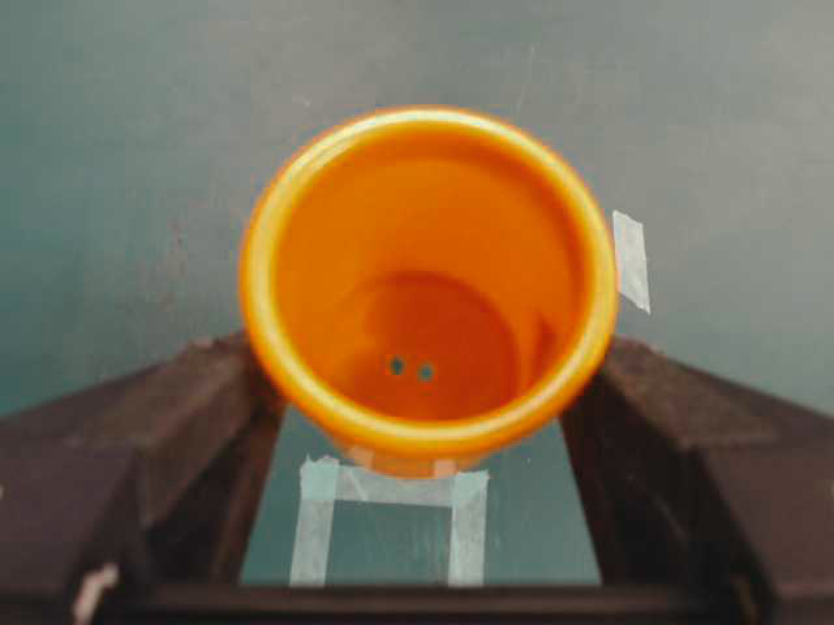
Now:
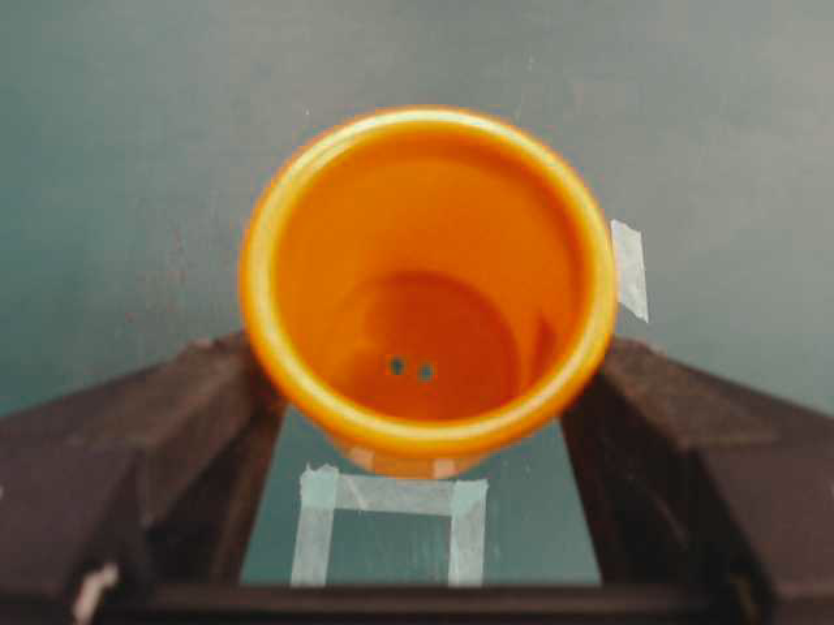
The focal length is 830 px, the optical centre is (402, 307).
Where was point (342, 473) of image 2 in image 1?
[342, 464]
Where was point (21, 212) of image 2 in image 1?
[20, 204]
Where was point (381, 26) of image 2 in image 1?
[380, 18]
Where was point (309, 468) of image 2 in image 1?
[309, 458]
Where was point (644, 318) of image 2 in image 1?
[646, 309]
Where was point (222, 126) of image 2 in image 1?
[221, 118]
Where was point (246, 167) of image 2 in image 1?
[246, 158]
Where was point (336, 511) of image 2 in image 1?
[336, 502]
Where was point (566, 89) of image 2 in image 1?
[566, 80]
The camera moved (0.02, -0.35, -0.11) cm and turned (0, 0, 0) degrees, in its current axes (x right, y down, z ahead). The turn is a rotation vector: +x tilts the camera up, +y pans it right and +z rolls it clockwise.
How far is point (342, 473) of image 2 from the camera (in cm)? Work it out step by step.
Same point in image 1: (342, 464)
Lens distortion: small
With the camera's turn undone = (342, 464) rotated by (0, 0, 0) degrees = (342, 464)
Disparity in y = 464 - 473 = -9 px, too small to triangulate
Depth by eye ≈ 29.6 cm
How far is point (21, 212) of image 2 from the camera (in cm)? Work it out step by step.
Same point in image 1: (20, 204)
Lens distortion: small
With the camera's turn undone = (20, 204) rotated by (0, 0, 0) degrees = (20, 204)
Disparity in y = 204 - 212 = -8 px, too small to triangulate
Depth by eye ≈ 33.1 cm
